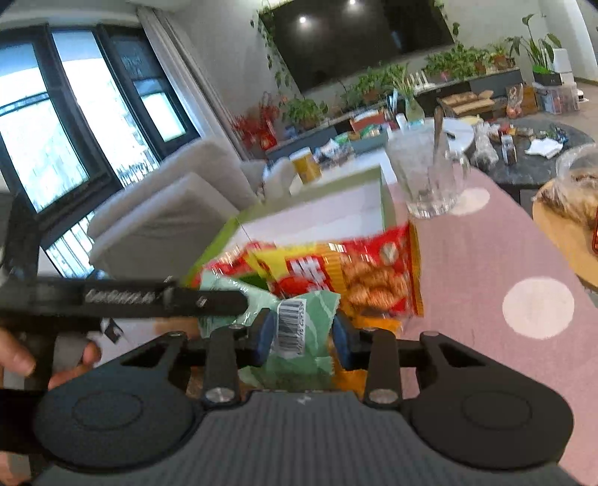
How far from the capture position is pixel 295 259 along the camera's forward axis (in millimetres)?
217

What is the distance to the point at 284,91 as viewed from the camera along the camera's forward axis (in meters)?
2.334

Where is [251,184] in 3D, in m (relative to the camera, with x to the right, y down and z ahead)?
(-0.183, -0.219, 0.950)

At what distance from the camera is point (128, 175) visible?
1.537 meters

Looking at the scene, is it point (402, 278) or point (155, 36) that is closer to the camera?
point (402, 278)

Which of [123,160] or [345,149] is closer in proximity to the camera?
[345,149]

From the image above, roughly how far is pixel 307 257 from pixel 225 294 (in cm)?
8.6

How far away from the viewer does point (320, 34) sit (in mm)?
1968

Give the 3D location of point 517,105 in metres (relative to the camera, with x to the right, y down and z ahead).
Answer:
(1.843, -1.226, 1.633)

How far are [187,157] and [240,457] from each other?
0.759m

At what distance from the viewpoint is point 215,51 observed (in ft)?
7.026

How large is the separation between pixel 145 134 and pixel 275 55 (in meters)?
1.377

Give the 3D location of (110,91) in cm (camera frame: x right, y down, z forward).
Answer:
(-142.1, -114.2, 142.3)

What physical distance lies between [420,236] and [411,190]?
6.3cm

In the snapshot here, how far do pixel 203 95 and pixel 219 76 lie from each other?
332 mm

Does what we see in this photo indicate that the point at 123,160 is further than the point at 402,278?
Yes

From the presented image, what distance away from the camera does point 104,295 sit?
3.94 inches

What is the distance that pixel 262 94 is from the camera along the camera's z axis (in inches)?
93.54

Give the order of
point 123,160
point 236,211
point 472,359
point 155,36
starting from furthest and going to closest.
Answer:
1. point 155,36
2. point 123,160
3. point 236,211
4. point 472,359

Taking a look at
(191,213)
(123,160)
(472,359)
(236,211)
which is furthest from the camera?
(123,160)

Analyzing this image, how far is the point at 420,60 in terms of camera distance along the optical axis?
1971 millimetres

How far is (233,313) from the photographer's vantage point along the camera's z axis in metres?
0.144

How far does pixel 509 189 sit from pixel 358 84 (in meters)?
2.000
